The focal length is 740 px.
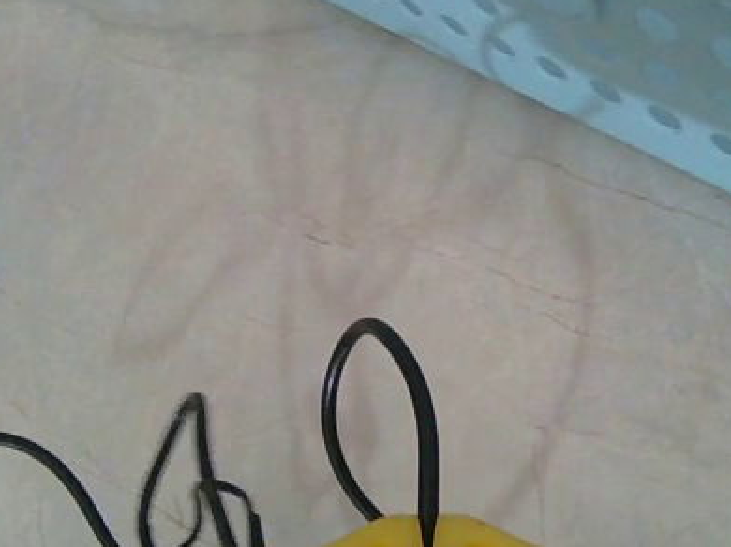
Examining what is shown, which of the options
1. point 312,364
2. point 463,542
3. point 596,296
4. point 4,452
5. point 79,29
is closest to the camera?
point 463,542

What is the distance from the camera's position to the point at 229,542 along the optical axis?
0.573ft

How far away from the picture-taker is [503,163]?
189 millimetres

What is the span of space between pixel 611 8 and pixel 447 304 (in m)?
0.079

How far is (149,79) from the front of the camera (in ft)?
0.833

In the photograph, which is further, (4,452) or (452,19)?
(4,452)

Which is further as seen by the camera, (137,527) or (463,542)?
(137,527)

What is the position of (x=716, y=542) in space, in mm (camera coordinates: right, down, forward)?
(68, 52, 138)

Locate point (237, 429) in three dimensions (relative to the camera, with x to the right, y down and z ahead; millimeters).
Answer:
(-32, 39, 188)

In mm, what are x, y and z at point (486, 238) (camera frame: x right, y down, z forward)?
(30, -9, 183)

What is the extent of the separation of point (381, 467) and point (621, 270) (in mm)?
72

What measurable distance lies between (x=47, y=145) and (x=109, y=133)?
0.085 feet

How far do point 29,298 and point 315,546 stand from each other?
0.411ft

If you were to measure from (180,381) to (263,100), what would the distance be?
8.9cm

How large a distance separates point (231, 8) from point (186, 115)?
0.043 m

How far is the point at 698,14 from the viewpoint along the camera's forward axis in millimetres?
112

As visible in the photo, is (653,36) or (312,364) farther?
(312,364)

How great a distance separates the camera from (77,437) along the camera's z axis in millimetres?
205

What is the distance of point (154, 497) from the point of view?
0.189 m

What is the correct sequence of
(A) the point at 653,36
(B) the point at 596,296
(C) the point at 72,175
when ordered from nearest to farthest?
(A) the point at 653,36, (B) the point at 596,296, (C) the point at 72,175

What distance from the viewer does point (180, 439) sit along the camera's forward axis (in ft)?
0.631

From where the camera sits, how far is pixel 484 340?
0.565 ft

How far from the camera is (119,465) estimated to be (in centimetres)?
19.6
